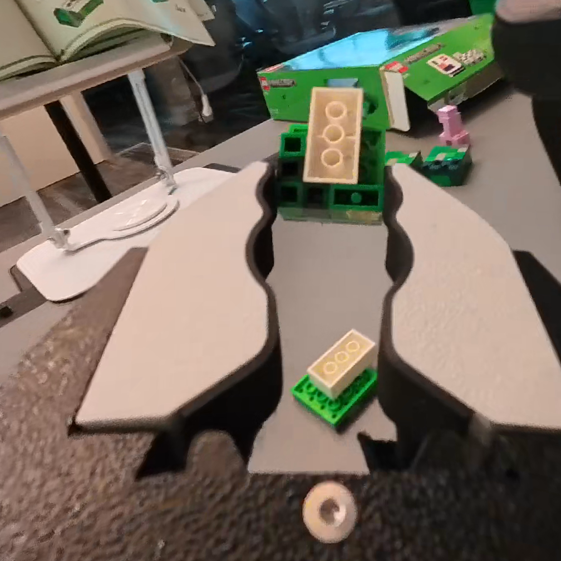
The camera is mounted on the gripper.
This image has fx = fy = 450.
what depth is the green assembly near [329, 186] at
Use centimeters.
It's 13 centimeters away.

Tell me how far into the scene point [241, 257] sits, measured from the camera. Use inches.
Its depth is about 4 inches.

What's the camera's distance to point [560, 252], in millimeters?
I'd say 250 millimeters.

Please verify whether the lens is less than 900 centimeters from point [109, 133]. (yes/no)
Yes

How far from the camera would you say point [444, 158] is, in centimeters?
Close to 36 centimeters.

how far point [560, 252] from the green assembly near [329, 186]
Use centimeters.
approx 19 centimeters

